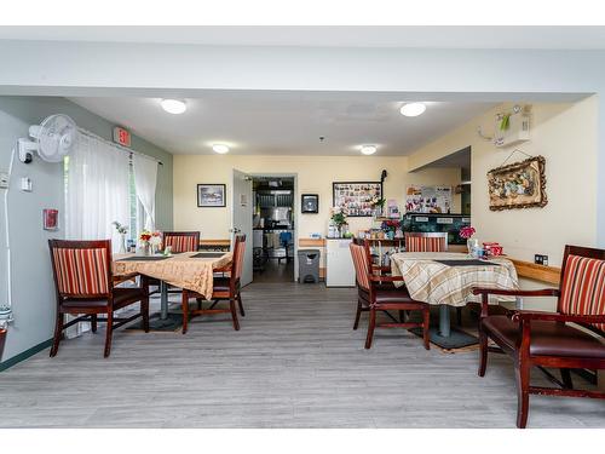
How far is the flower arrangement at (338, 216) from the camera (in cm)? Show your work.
Opposite edges: (338, 208), (338, 227)
Actual span ≈ 34.9 cm
Apparent span = 227 − 208 = 19 px
Focal length ≈ 280 px
Depth = focal length × actual span / apparent span = 280 × 34.9 / 19 = 514.3 cm
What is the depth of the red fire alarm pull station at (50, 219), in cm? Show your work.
Opposite edges: (50, 208), (51, 231)
Actual span ≈ 21.0 cm
Apparent span = √((51 − 50)² + (231 − 208)²) = 23 px
Depth = focal length × actual span / apparent span = 280 × 21.0 / 23 = 255.7 cm
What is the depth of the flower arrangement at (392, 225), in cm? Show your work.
Opposite edges: (381, 225), (401, 223)
Actual span ≈ 35.6 cm
Apparent span = √((401 − 381)² + (225 − 223)²) = 20 px
Depth = focal length × actual span / apparent span = 280 × 35.6 / 20 = 498.4 cm
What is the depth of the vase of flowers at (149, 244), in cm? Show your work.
Opposite edges: (150, 231), (150, 255)
Actual span ≈ 28.1 cm
Apparent span = 255 − 231 = 24 px
Depth = focal length × actual span / apparent span = 280 × 28.1 / 24 = 327.8 cm
